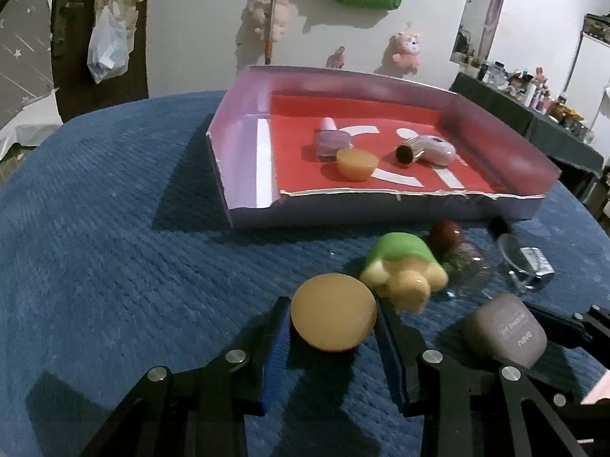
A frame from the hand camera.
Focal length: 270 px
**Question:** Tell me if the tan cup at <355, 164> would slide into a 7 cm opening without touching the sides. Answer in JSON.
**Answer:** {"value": true}

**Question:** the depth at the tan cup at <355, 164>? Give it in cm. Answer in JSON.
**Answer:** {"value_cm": 22}

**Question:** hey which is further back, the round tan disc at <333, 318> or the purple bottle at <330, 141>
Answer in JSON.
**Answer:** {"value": "purple bottle"}

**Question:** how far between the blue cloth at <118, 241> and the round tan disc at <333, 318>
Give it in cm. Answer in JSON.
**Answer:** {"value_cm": 16}

